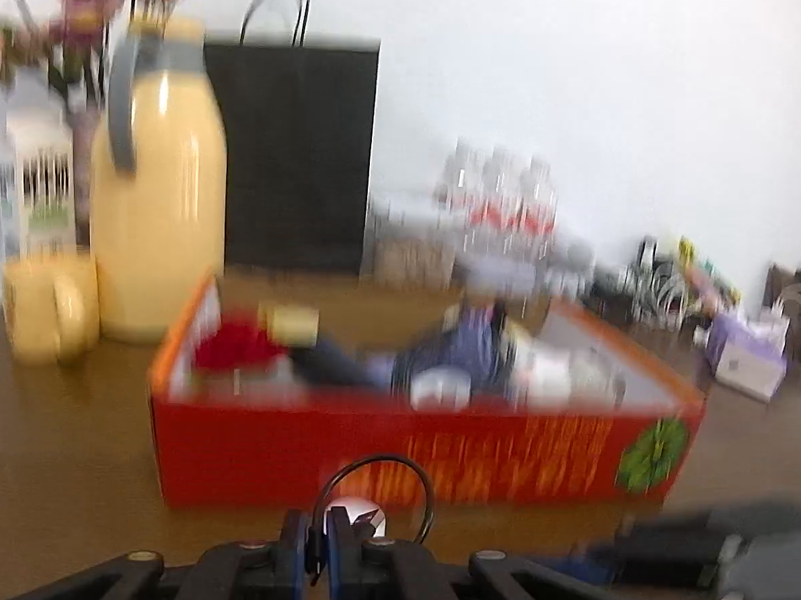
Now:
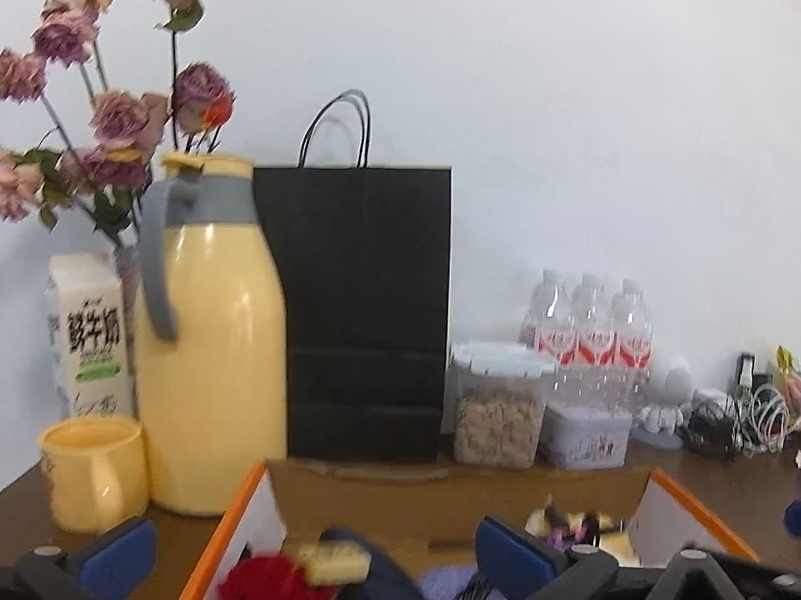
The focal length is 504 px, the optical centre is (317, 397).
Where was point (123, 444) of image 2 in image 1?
[82, 269]
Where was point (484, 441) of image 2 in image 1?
[401, 278]
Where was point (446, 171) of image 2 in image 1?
[375, 53]
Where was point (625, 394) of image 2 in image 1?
[530, 257]
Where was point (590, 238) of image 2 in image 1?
[504, 119]
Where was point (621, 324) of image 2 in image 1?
[527, 193]
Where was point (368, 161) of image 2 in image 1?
[303, 42]
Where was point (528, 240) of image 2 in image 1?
[445, 115]
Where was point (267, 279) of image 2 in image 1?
[213, 125]
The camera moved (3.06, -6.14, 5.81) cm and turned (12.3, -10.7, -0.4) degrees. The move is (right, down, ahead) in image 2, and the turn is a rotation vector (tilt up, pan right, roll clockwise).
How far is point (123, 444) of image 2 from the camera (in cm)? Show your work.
Same point in image 1: (82, 269)
Lens distortion: too large to triangulate
Estimated depth ≈ 39.3 cm
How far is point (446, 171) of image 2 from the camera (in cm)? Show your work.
Same point in image 1: (375, 53)
Lens distortion: too large to triangulate
Estimated depth ≈ 47.3 cm
